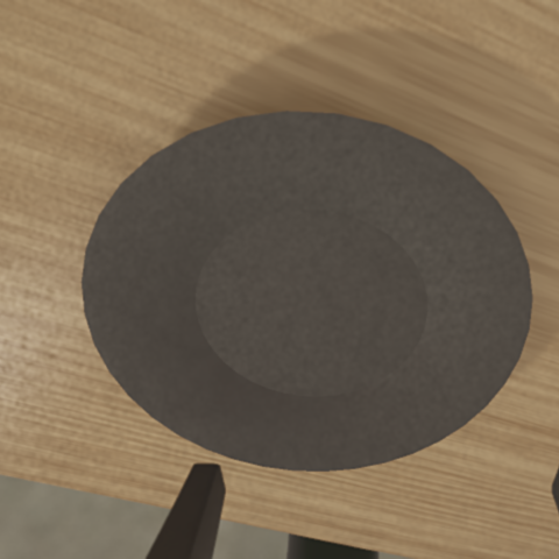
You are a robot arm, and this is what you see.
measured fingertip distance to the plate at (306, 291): 3.1 inches
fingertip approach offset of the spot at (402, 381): 2.9 inches
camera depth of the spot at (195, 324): 7.1 inches
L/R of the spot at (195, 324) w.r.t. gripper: left
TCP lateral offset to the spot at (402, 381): right: 0.5 inches
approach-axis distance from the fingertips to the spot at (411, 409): 2.7 inches
